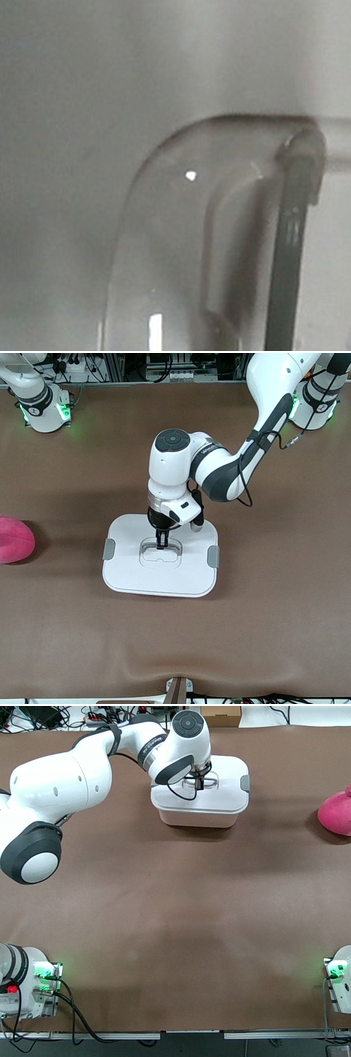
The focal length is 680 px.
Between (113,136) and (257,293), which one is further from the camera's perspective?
(257,293)

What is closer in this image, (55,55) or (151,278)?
(55,55)

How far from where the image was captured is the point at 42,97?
153mm

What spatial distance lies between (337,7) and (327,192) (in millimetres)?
48

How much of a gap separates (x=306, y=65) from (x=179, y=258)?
0.192 feet

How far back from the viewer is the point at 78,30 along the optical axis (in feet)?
0.491

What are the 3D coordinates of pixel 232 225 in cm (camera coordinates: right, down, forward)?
(1.5, 1.3, 17.5)

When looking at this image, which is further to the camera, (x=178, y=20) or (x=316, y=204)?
(x=316, y=204)

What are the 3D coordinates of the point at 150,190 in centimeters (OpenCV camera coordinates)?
(-0.6, 0.4, 16.9)

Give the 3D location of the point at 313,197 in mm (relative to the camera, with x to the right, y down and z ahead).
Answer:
(35, 6, 171)

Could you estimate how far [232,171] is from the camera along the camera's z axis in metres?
0.171

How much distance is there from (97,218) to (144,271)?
0.068 feet

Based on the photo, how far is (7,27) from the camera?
14.8 cm

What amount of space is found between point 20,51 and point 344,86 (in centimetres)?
7.3

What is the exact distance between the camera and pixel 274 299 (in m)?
0.163

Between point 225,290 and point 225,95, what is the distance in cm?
5.4

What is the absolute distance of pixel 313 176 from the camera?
6.64 inches

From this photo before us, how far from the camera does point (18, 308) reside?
0.167 metres

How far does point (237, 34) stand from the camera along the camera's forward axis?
154mm

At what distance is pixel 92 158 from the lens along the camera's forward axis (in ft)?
0.520
